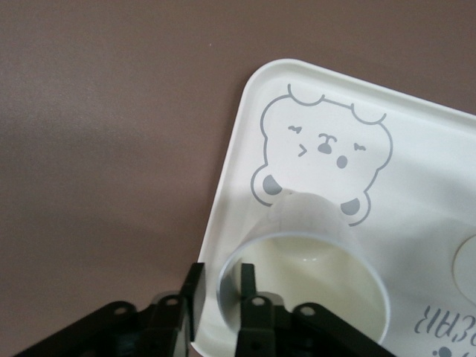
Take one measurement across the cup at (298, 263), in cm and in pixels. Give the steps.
Actual size ~ 7.2 cm
Opposite edges: (227, 258), (374, 270)
Apparent size = sqrt((374 - 227)**2 + (270 - 258)**2) = 147 px
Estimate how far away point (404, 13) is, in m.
0.216
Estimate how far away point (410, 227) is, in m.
0.219
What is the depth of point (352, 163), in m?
0.213
